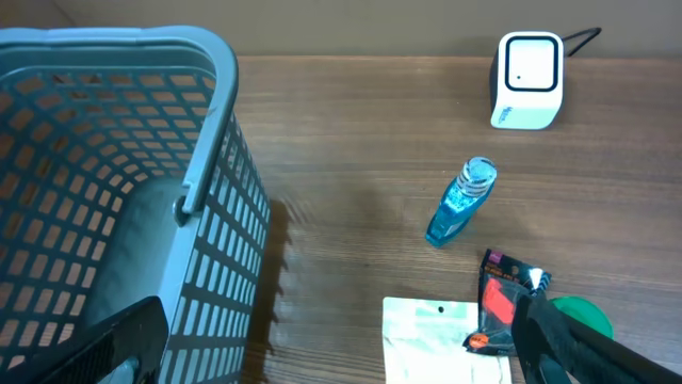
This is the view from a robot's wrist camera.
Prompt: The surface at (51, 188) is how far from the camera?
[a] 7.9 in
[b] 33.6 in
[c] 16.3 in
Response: [c] 16.3 in

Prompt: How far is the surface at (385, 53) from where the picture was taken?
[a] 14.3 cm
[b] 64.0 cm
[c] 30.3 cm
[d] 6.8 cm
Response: [b] 64.0 cm

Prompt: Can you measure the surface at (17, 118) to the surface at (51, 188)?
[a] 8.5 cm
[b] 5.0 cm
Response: [a] 8.5 cm

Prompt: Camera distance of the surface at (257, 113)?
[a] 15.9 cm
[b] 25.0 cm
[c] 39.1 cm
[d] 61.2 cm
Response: [d] 61.2 cm

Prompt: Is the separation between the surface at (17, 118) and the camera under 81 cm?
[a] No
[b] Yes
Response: [b] Yes

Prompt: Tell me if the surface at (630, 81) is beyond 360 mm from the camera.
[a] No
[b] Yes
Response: [b] Yes

